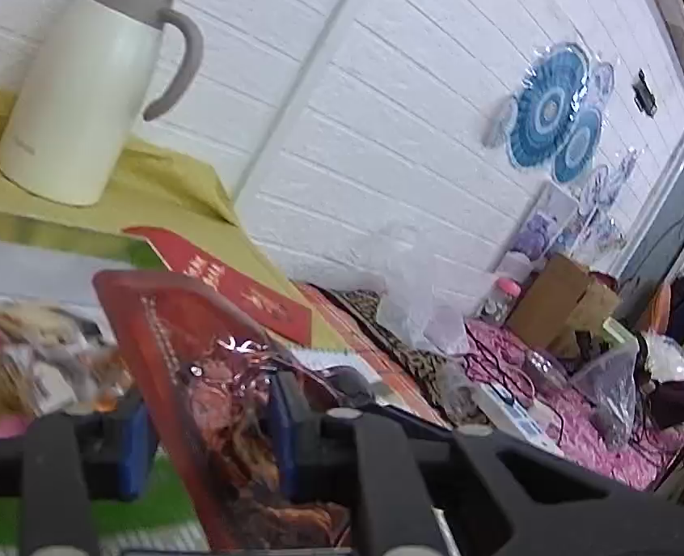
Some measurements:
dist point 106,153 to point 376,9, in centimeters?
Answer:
roughly 48.6 cm
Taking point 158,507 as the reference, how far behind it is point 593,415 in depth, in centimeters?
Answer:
roughly 105.3 cm
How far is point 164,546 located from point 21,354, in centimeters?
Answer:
roughly 13.0 cm
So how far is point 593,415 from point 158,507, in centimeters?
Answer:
roughly 128.3 cm
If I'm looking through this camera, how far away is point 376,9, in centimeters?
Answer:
roughly 85.2 cm
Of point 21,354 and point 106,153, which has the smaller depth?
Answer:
point 21,354
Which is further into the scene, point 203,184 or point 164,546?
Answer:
point 203,184
